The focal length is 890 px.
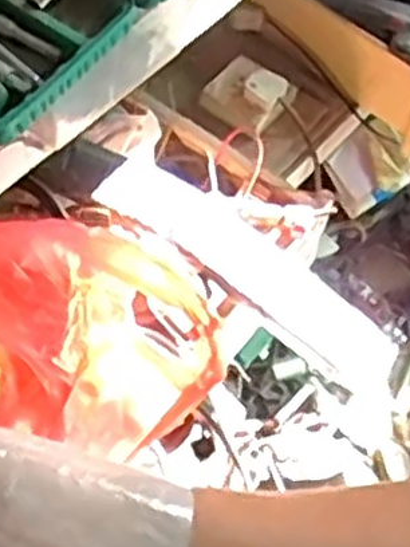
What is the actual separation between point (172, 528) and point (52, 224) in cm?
36.4

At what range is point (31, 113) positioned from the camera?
48.2 cm

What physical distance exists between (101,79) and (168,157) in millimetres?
455

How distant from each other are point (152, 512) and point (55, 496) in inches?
1.66

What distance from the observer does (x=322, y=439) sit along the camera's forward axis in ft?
4.851

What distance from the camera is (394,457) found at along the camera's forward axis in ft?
4.965

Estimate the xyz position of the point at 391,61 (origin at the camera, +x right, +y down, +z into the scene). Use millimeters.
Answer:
(217, -248, 1058)

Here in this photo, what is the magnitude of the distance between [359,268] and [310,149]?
631 millimetres

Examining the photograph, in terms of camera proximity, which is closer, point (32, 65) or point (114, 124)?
point (32, 65)

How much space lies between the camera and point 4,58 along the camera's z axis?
0.499 metres

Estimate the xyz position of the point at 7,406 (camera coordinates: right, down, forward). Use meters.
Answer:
(-0.161, 0.108, 0.716)

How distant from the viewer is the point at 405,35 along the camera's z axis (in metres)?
1.050

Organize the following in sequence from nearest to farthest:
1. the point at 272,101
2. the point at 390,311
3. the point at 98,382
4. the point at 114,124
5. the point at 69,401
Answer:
1. the point at 69,401
2. the point at 98,382
3. the point at 114,124
4. the point at 272,101
5. the point at 390,311

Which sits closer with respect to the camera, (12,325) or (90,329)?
(12,325)

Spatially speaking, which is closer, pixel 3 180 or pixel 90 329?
pixel 3 180

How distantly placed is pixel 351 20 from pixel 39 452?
0.851 m

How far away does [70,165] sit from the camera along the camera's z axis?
0.843 meters

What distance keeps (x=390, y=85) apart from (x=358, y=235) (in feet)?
1.590

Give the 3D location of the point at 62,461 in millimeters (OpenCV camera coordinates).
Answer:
(-58, 77, 360)

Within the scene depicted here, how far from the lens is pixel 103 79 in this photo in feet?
1.830

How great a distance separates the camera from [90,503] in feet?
1.152

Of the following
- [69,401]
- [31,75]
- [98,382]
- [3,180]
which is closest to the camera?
[31,75]

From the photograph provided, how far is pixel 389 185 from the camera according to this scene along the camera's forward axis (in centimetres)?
149.8
